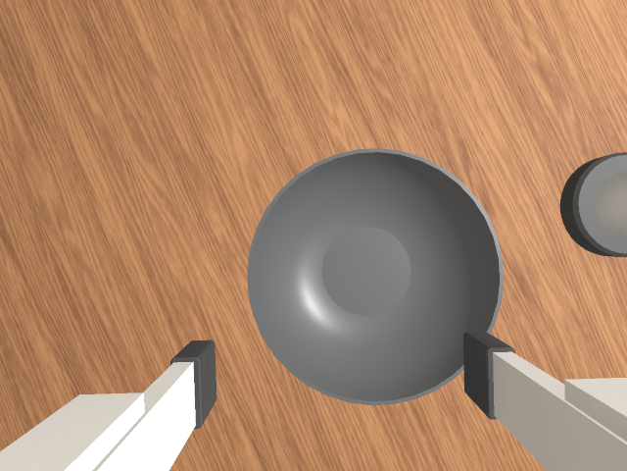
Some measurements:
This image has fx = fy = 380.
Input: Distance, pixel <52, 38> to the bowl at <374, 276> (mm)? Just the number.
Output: 366
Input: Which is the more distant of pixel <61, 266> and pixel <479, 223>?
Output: pixel <61, 266>
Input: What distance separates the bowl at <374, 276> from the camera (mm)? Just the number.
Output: 342
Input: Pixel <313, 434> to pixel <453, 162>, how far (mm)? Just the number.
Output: 274
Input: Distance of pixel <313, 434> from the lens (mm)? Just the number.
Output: 344
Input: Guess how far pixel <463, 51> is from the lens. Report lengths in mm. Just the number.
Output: 349
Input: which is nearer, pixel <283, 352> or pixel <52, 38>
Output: pixel <283, 352>
